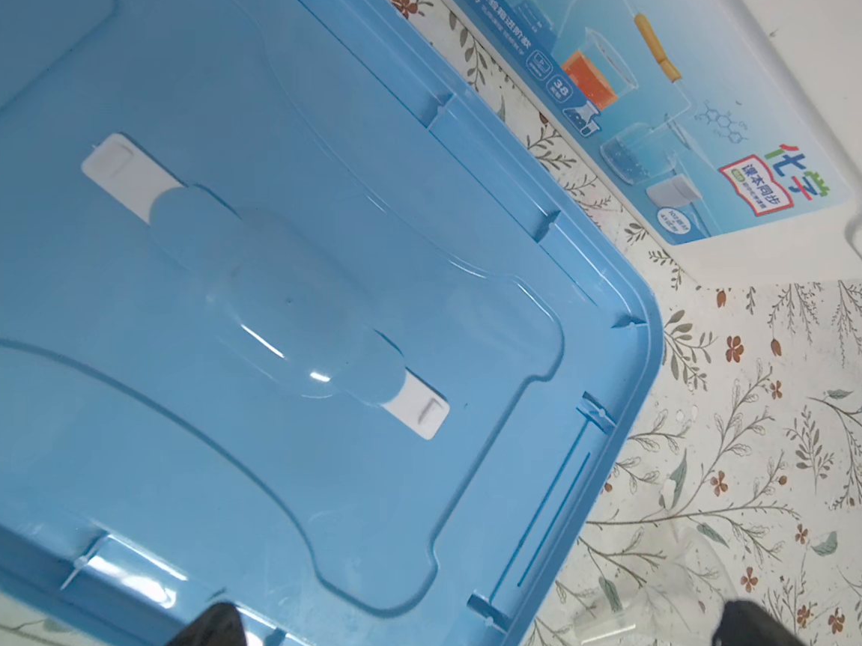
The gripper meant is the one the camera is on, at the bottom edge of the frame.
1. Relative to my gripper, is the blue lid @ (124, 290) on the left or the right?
left
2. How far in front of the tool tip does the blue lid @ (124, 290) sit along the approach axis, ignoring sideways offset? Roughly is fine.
11cm
